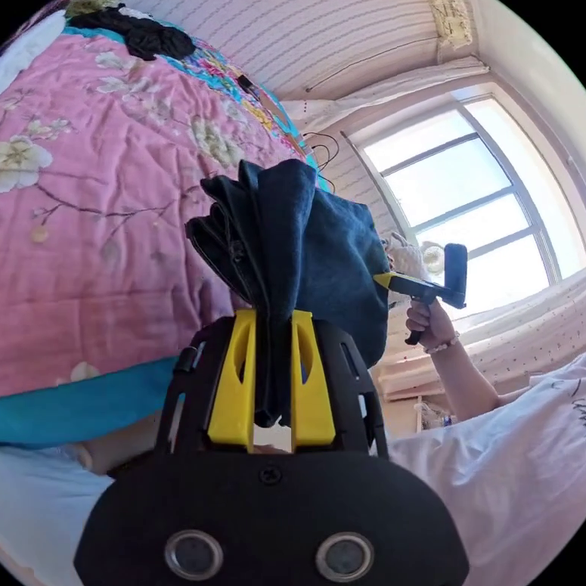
Tell me the distance from the viewpoint to pixel (205, 136). Report lengths in cm. -> 38.6 centimetres.
Is the distance from the camera to pixel (367, 199) greater than the distance to pixel (119, 341)? (Y/N) -> Y.
How far into the scene is pixel (162, 253), counting from the camera? Report lengths in cm. -> 21.7 centimetres.
Roughly how far is pixel (162, 253) from pixel (392, 425) in the actual scene? Report lengths in cm. -> 156.6 centimetres.
